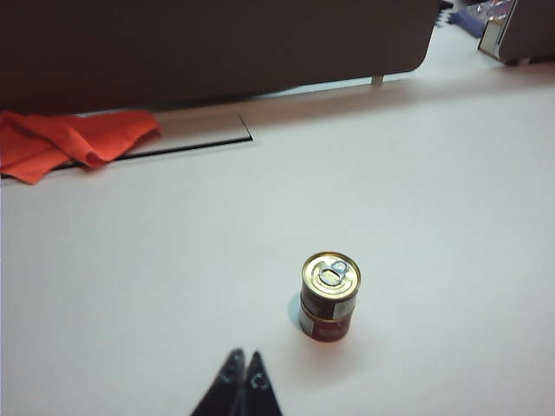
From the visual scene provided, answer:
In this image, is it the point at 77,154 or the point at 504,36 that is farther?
the point at 504,36

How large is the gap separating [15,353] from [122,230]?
178mm

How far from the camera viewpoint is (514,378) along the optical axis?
37.4 cm

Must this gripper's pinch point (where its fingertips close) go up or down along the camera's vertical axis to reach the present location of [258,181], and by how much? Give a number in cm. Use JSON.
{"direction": "up", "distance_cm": 8.0}

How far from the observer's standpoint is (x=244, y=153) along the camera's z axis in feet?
2.12

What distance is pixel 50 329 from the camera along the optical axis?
1.305 feet

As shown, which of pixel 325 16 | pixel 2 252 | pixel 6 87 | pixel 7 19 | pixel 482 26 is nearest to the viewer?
pixel 2 252

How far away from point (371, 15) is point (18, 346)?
0.74m

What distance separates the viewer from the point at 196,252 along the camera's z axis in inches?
18.93

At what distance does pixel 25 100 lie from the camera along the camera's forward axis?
64.0 centimetres

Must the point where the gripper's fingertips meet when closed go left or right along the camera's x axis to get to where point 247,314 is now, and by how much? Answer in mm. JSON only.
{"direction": "left", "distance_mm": 30}

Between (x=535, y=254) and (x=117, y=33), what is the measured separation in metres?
0.67

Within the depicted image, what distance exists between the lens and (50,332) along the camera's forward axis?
0.40m

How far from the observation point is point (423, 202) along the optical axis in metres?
0.57

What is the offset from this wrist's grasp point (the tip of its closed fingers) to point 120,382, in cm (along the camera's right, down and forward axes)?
(-14.1, 12.0, 26.5)

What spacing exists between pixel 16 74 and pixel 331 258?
57.2 cm

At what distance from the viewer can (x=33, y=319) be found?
40.6 cm

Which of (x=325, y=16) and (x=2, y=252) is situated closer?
(x=2, y=252)

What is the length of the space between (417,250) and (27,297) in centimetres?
45.1

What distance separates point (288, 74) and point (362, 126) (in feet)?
0.58

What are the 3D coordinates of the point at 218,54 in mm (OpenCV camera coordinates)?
(-117, -271, 689)

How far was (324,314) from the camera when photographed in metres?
0.36

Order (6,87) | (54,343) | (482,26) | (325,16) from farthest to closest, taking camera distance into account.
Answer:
1. (482,26)
2. (325,16)
3. (6,87)
4. (54,343)

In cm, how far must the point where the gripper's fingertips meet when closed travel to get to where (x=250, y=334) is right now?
31.9

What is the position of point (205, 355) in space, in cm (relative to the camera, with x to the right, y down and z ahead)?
(-7.6, 14.2, 38.2)

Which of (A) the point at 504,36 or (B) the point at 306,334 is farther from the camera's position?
(A) the point at 504,36

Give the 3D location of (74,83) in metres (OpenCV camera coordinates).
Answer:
(-0.344, -0.205, 0.646)
